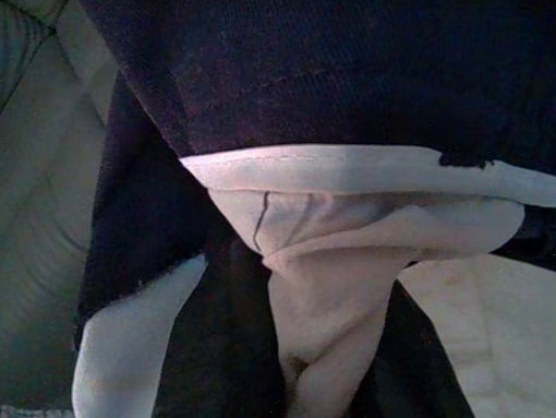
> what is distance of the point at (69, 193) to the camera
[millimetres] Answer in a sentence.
Seen from the camera, the point at (69, 193) lies at a depth of 605 mm.
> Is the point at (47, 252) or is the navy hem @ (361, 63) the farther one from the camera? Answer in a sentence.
In this photo, of the point at (47, 252) and the navy hem @ (361, 63), the more distant one is the point at (47, 252).
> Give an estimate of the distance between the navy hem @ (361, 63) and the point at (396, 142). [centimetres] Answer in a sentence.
As the crow flies, the navy hem @ (361, 63) to the point at (396, 142) is 1.1 cm.
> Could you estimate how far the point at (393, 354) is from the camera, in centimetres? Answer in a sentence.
From where the picture was taken, the point at (393, 354) is about 6.2 cm away.
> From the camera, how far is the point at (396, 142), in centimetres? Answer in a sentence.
From where the picture was taken, the point at (396, 142) is about 5.6 cm away.
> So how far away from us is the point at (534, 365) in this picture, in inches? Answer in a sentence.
Looking through the camera, the point at (534, 365) is about 25.6 in away.
